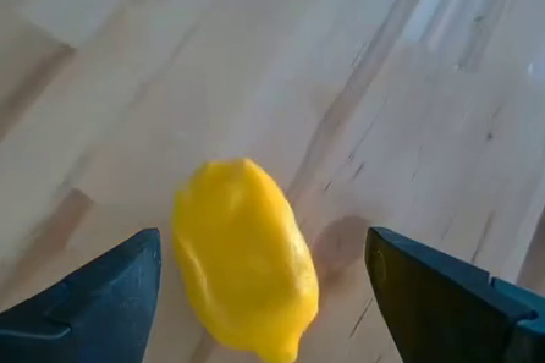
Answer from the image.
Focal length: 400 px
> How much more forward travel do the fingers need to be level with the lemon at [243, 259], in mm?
About 5 mm, forward only.
